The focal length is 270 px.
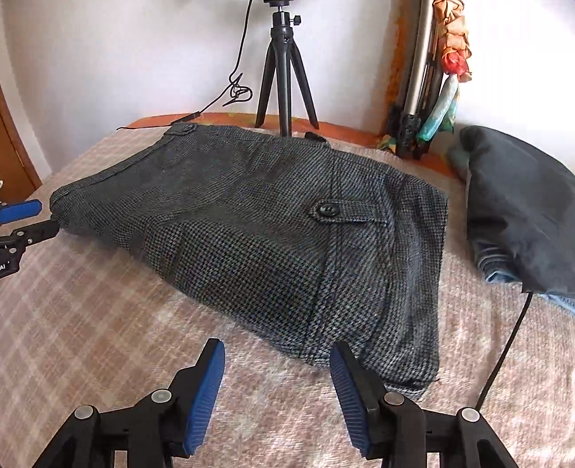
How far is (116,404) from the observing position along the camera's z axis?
0.132 metres

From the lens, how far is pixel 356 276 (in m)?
0.157

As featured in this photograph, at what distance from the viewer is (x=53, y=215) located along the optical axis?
246mm

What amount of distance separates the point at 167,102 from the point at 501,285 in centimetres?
72.7

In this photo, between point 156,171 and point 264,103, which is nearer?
point 156,171

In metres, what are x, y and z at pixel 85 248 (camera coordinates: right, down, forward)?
(-0.224, 0.007, 0.241)

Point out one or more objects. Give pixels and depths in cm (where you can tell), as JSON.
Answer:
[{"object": "black cable", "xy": [507, 347]}, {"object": "ring-light tripod", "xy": [283, 83]}, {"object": "folded tripod", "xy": [423, 78], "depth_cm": 27.8}]

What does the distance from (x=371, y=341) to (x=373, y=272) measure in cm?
4.9

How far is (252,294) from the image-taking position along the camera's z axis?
159mm

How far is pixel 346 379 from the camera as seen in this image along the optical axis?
0.270 ft

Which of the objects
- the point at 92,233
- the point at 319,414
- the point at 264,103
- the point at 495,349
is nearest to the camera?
the point at 319,414

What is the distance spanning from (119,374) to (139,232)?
111mm

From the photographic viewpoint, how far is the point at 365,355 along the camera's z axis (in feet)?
0.423

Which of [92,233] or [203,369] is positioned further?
[92,233]

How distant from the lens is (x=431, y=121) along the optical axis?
29.9 cm

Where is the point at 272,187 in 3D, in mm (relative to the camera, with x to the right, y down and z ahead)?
(-14, -43, 252)

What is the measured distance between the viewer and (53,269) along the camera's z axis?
0.222m

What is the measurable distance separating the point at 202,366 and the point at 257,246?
90 mm
